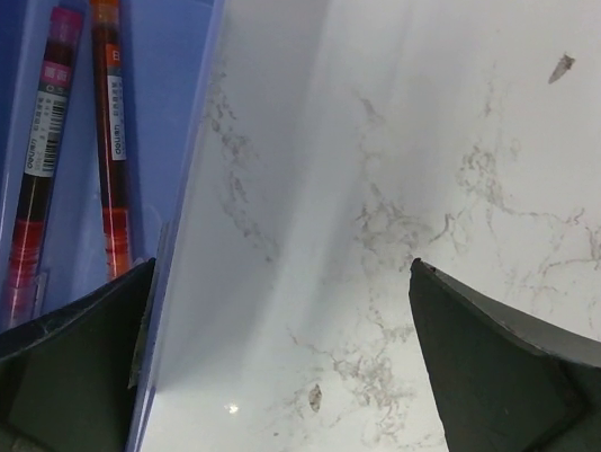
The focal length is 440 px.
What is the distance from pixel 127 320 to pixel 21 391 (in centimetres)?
4.7

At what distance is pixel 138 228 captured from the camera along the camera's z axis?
17.5 cm

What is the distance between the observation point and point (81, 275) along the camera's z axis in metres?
0.174

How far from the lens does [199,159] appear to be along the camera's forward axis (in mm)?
174

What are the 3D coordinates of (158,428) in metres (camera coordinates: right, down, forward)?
(-0.064, 0.091, 0.198)

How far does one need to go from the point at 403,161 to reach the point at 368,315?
6.8 cm

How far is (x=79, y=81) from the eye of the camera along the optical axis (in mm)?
159

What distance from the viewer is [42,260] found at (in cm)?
17.0

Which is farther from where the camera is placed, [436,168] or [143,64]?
[436,168]

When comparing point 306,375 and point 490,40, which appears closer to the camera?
point 490,40

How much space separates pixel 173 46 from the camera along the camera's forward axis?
0.161m

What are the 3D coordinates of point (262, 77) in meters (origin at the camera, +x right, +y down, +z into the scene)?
(-0.015, -0.058, 0.169)

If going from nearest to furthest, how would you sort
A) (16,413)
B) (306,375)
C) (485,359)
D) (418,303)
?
(16,413) < (485,359) < (418,303) < (306,375)

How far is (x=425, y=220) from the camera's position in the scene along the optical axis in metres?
0.188

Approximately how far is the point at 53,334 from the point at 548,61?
0.197 meters

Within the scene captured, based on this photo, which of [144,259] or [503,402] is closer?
[503,402]

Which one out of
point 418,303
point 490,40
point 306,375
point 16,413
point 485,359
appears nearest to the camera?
point 16,413

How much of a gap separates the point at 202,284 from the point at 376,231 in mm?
77

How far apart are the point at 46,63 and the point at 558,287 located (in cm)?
23.0

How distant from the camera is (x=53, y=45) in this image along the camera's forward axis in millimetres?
153

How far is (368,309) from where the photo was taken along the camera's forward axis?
0.194m

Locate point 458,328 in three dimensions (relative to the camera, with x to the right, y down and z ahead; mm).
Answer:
(39, 25, 109)

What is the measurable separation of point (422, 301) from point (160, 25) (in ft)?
0.441
